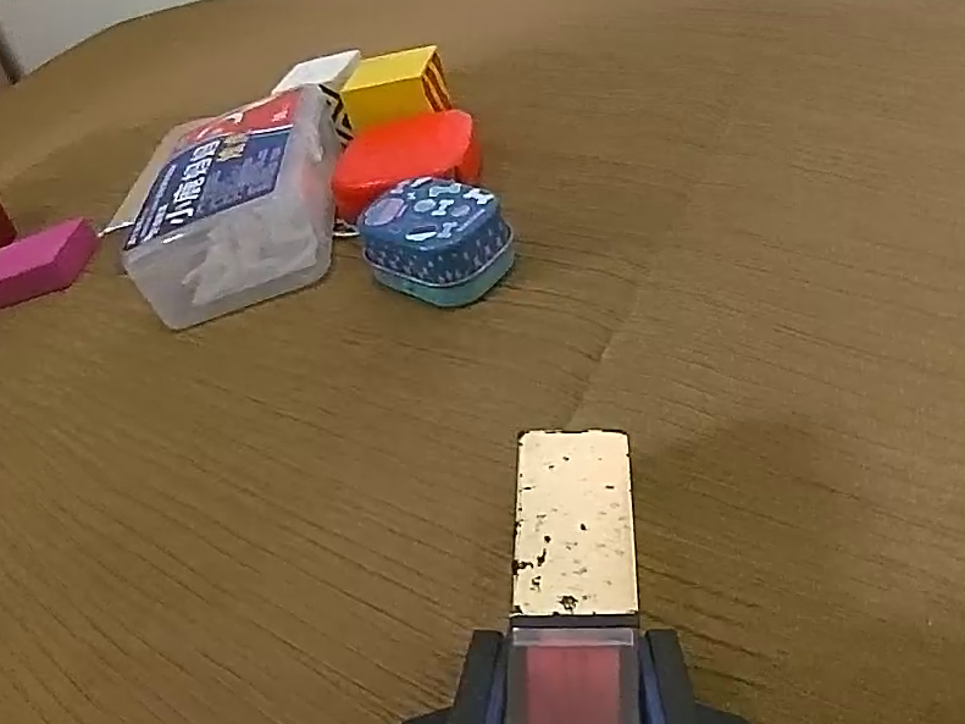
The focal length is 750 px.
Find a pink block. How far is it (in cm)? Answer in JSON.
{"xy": [35, 264], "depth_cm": 23.1}
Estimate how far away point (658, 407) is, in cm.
15.7
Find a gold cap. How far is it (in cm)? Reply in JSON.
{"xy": [575, 526], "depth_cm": 12.1}
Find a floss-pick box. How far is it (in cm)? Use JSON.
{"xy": [237, 209], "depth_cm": 18.6}
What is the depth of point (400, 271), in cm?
18.5
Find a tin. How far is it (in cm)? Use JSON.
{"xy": [437, 241], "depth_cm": 17.4}
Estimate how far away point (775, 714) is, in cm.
11.6
